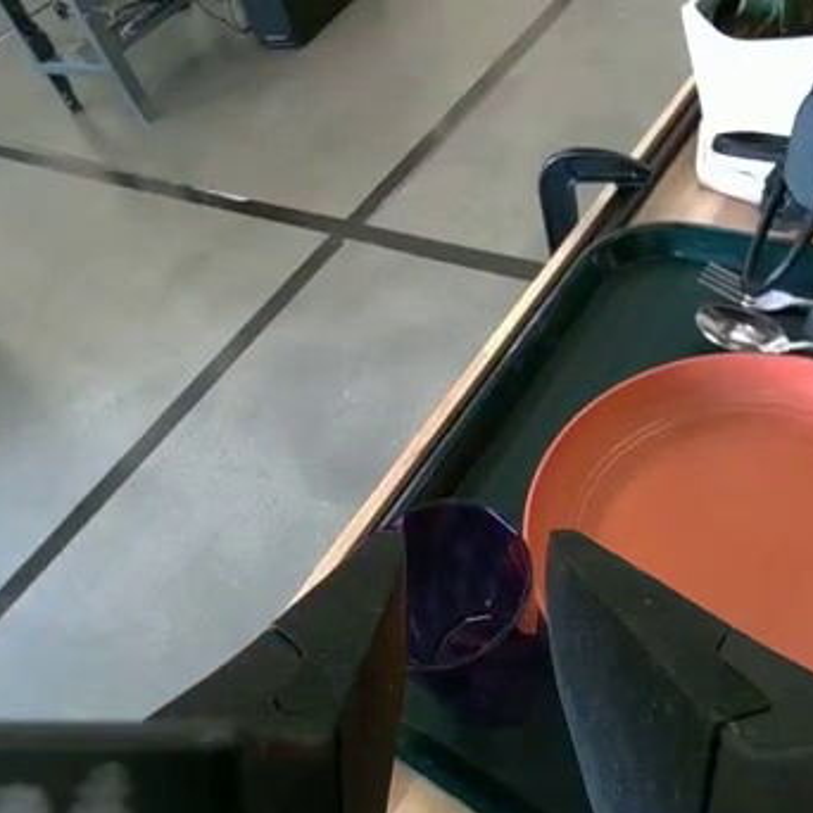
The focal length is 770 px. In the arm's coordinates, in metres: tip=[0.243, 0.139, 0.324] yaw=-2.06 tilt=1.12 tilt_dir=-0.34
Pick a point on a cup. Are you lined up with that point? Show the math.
Cup: at (457, 602)
Spot straight below the gripper: below the image
Error right in the image ≈ -0.074 m
Error up in the image ≈ 0.170 m
Image right, in the arm's axes = (cos(yaw), sin(yaw)) = (cos(-2.06), sin(-2.06)) = (-0.470, -0.883)
Image up, in the arm's axes = (-sin(yaw), cos(yaw)) = (0.883, -0.470)
Move = error right × image right + error up × image up = -0.074 × (-0.470, -0.883) + 0.170 × (0.883, -0.470) = (0.185, -0.015) m
New position = tip + move = (0.243, 0.139) + (0.185, -0.015) = (0.428, 0.124) m
Length of the move = √(0.185² + (-0.015)²) = 0.186 m
Lined up (within 0.02 m)? 0.186 ≥ 0.02, so no
